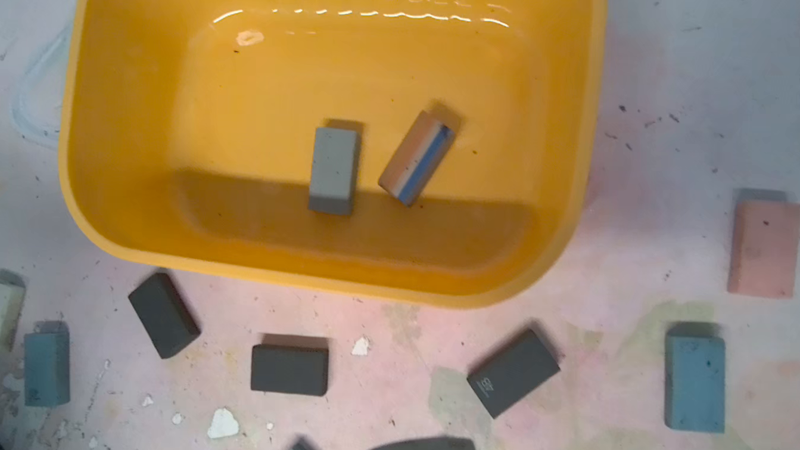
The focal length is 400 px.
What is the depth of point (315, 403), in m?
0.24
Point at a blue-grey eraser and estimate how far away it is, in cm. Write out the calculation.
Location: (696, 354)
Edge pixels: (666, 383), (724, 384)
Size in pixels = √((724 − 666)² + (384 − 383)²) = 58 px
Actual size ≈ 2.7 cm
Depth = focal length × actual size ÷ size in pixels = 400 × 2.7 ÷ 58 = 18.6 cm
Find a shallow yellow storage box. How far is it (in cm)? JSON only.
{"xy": [263, 19], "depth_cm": 24.7}
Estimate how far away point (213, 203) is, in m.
0.25
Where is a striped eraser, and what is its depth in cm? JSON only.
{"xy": [410, 168], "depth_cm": 21.4}
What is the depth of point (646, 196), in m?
0.22
